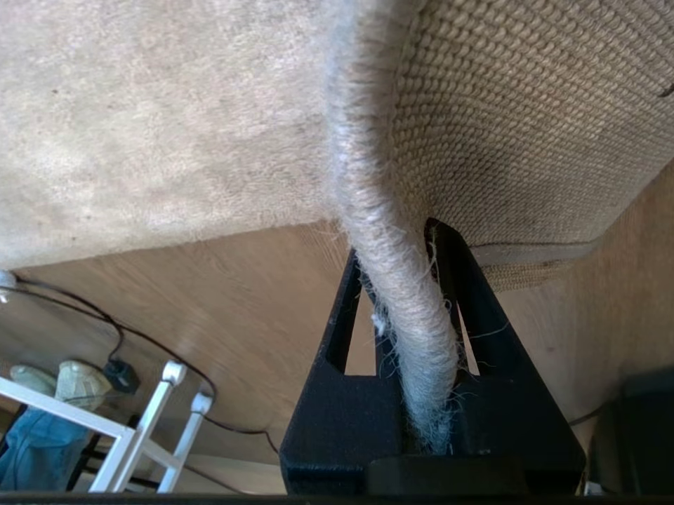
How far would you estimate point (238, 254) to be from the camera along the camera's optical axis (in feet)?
1.962

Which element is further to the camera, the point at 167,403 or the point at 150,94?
the point at 167,403

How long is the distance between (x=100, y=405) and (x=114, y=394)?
59 mm

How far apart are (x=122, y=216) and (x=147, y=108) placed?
197 mm

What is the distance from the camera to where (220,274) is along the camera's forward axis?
2.135 ft

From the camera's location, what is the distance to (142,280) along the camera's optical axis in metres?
0.730

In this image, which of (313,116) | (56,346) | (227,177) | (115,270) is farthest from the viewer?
(56,346)

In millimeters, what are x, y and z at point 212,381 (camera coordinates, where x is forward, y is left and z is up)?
(1025, 274, -287)

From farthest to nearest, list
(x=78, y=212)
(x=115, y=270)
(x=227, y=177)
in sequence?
1. (x=115, y=270)
2. (x=78, y=212)
3. (x=227, y=177)

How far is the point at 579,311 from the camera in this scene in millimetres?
504

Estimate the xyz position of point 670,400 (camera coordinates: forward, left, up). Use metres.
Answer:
(0.522, -0.405, -0.180)

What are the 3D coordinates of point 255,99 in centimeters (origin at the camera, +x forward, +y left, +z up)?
(38.8, 6.7, 12.8)

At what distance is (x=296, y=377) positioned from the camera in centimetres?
87.5

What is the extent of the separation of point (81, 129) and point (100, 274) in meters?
0.337

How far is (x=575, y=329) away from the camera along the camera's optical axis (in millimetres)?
533

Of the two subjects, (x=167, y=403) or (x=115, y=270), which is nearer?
(x=115, y=270)

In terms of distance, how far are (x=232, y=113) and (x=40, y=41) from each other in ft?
0.546

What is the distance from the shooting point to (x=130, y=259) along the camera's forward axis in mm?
684

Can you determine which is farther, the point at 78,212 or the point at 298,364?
the point at 298,364

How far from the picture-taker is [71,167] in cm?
52.8

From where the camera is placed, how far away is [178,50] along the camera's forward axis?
371 millimetres

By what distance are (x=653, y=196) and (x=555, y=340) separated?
0.253 metres
